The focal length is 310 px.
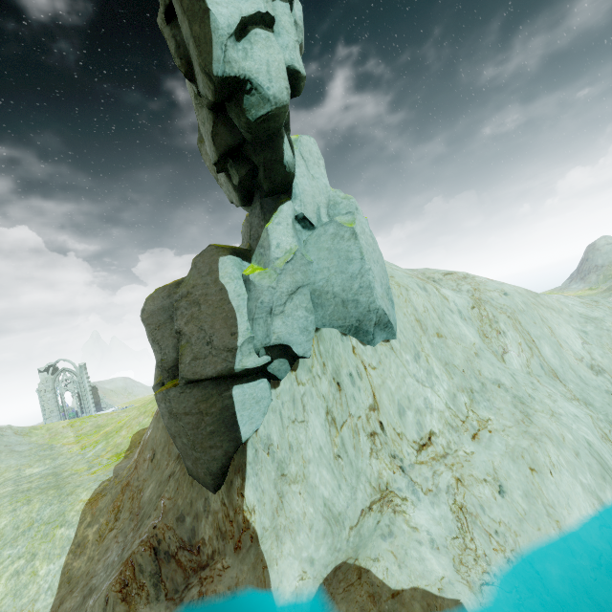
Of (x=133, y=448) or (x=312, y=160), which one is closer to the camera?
(x=312, y=160)

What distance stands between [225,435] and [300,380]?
14.2 ft

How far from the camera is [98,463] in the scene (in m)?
24.1

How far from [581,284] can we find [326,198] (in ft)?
143

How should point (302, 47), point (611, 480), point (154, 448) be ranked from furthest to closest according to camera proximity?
point (154, 448)
point (302, 47)
point (611, 480)

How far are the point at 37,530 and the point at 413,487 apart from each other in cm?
2090

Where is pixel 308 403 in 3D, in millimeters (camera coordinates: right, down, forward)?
(113, 4574, 14422)

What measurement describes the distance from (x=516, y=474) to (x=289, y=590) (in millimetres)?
9450

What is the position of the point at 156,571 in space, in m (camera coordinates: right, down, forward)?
(-6.13, 10.87, 12.53)

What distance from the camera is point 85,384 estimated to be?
53.8 m

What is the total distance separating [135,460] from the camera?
18734 millimetres

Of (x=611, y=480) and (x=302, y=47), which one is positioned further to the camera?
(x=302, y=47)

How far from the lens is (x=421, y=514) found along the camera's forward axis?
36.4 feet

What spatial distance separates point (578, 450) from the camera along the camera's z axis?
12.0 metres

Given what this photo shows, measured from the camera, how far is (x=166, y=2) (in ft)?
37.2

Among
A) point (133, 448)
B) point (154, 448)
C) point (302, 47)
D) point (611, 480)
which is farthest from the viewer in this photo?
point (133, 448)

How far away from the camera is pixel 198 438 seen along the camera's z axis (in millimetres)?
13883

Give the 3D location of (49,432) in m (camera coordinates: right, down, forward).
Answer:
(-27.11, 13.38, 32.31)

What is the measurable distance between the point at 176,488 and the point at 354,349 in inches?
424

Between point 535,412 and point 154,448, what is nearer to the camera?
point 535,412

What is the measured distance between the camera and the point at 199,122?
47.3 ft

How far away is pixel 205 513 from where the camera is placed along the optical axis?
13.8m

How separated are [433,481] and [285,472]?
6.17m
